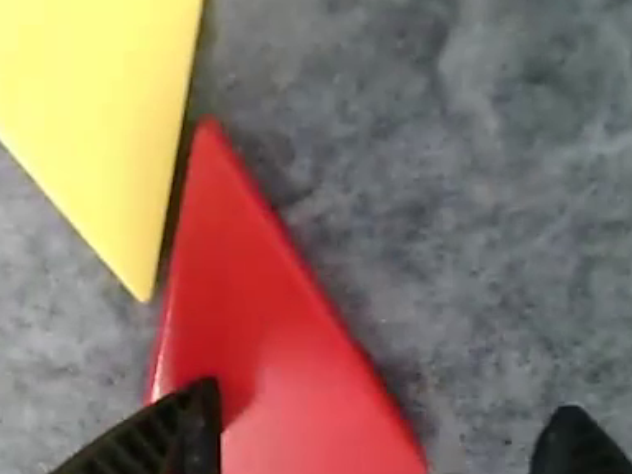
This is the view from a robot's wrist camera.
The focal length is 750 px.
Q: I'm trying to figure out if the point at (43, 170) or the red triangle near (278, 389) is closer to the camera. Which?
A: The point at (43, 170)
Q: I'm wondering how far the yellow triangle near (56, 40) is from the red triangle near (278, 389).
A: Roughly 6.5 cm
Q: please estimate depth for the yellow triangle near (56, 40)
A: Roughly 9.8 cm
Q: What is the depth value of the point at (89, 165)?
A: Roughly 10.6 cm
Q: Tell me how far into the scene the point at (460, 264) sits, measured from the camera.
A: Roughly 12.3 cm
Q: distance from camera to the point at (13, 181)?
A: Roughly 11.8 cm
Q: What's the z-distance of the point at (246, 209) from the camera?
A: Roughly 11.5 cm
